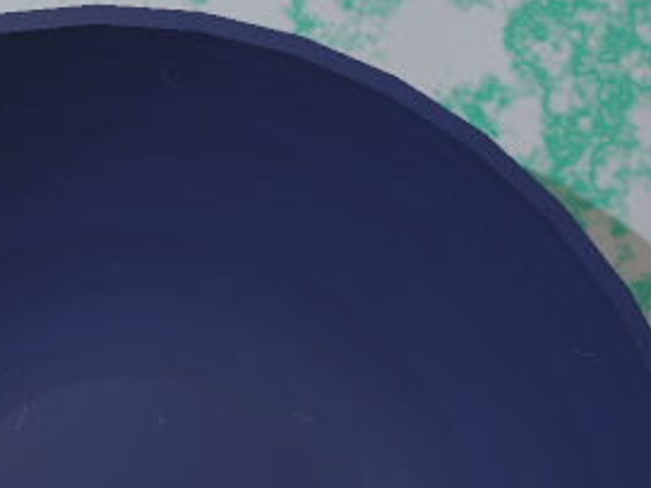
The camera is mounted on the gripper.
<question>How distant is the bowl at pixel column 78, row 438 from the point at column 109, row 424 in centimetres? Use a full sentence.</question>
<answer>A string stretched from the point at column 109, row 424 to the bowl at pixel column 78, row 438 would measure 0.6 centimeters.</answer>
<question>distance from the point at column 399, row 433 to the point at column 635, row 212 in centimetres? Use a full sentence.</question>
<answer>The segment joining the point at column 399, row 433 and the point at column 635, row 212 has a length of 5.9 centimeters.</answer>
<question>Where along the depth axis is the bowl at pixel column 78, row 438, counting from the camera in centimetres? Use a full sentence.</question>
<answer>Seen from the camera, the bowl at pixel column 78, row 438 lies at a depth of 21.9 centimeters.</answer>
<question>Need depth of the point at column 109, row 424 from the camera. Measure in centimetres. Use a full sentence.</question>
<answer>The camera is separated from the point at column 109, row 424 by 22.0 centimeters.</answer>
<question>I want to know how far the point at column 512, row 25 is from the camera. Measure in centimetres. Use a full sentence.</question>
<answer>Seen from the camera, the point at column 512, row 25 lies at a depth of 23.8 centimeters.</answer>
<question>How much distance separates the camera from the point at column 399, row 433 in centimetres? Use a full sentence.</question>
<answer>The point at column 399, row 433 appears at a camera distance of 21.7 centimeters.</answer>
